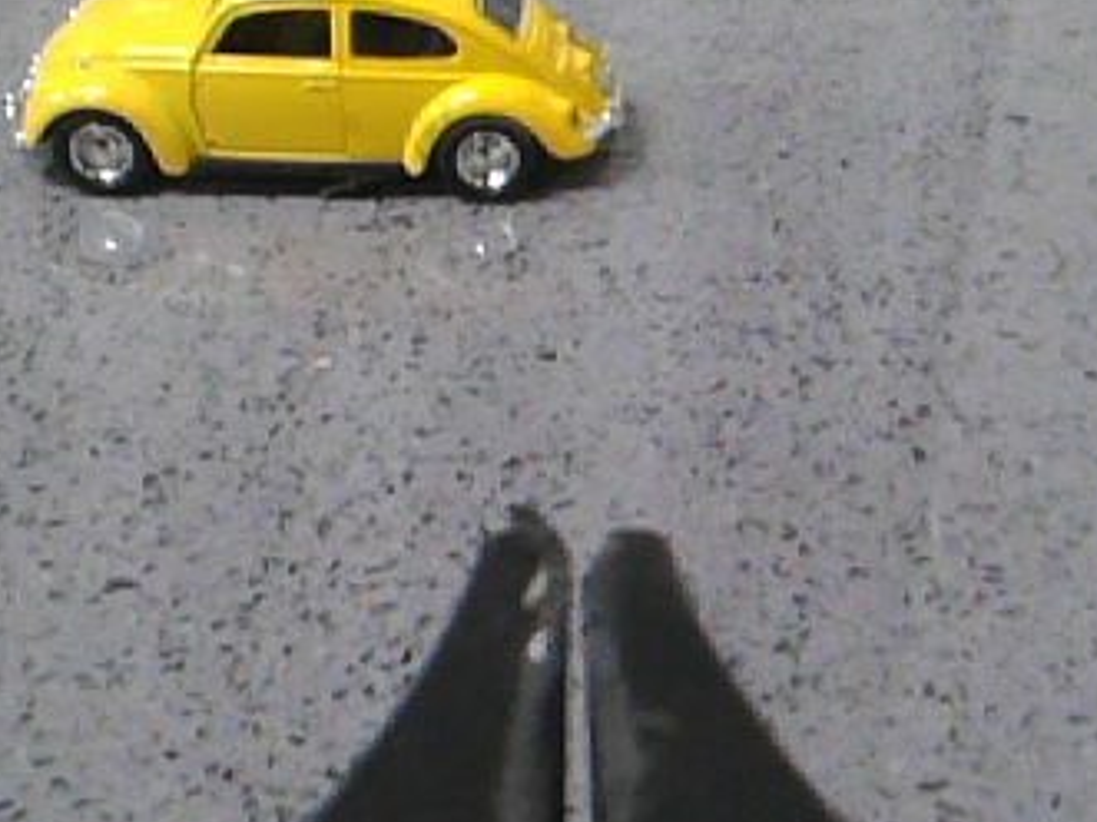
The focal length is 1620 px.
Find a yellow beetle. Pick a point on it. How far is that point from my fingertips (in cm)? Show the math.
Where the fingertips would meet: pixel (578, 644), depth ≈ 11.7 cm
Yellow beetle: pixel (352, 41), depth ≈ 28.4 cm
Forward = object depth - fingertip depth = 28.4 - 11.7 = 16.7 cm
Right of the fingertips ≈ -3.9 cm
Down from the fingertips ≈ -6.0 cm
Total distance = sqrt(forward^2 + right^2 + down^2) = sqrt(16.7^2 + (-3.9)^2 + (-6.0)^2) = 18.2 cm
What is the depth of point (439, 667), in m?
0.09
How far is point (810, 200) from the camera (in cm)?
29.9
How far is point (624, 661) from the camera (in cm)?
9.2
